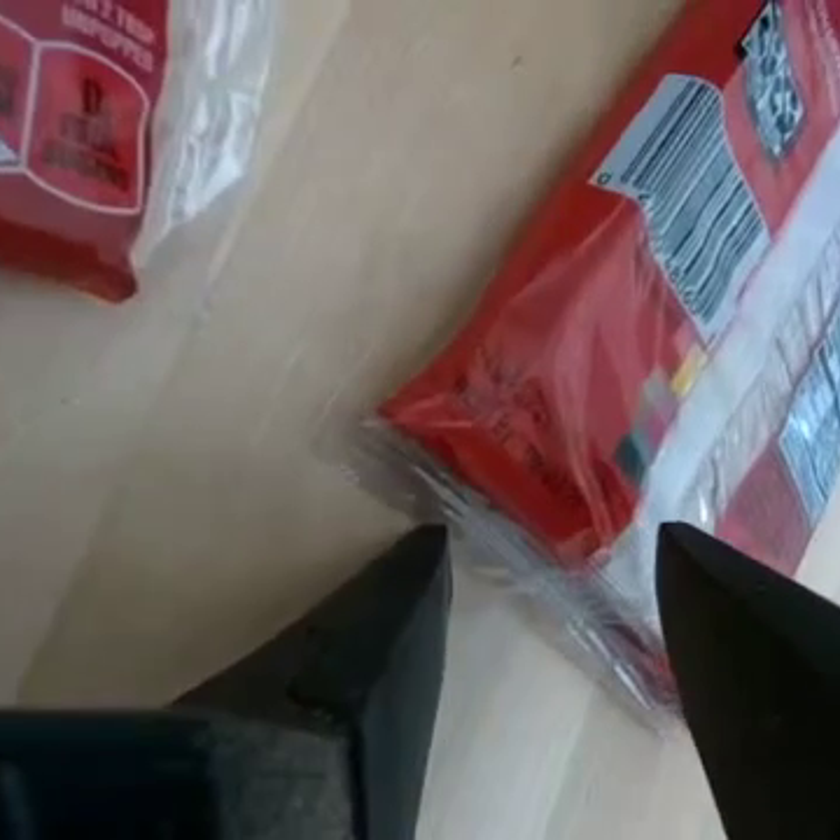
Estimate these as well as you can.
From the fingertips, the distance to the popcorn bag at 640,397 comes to 3 cm.
